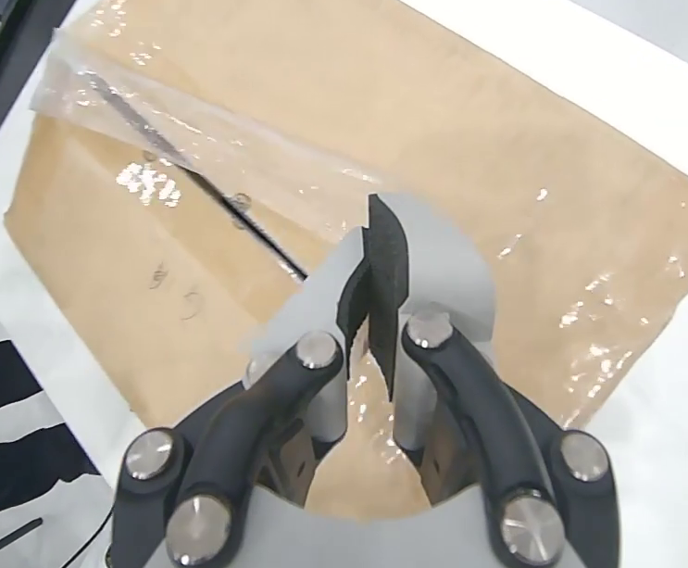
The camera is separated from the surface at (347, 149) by 199 mm.
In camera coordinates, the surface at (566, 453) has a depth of 68 mm.
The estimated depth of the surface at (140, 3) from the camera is 243 mm.
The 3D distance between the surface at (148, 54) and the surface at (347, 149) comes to 136 mm.
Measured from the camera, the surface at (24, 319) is 517 mm away.
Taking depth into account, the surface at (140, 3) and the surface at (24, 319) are 406 mm apart.
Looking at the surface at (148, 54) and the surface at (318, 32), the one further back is the surface at (148, 54).
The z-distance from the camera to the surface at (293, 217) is 213 mm.
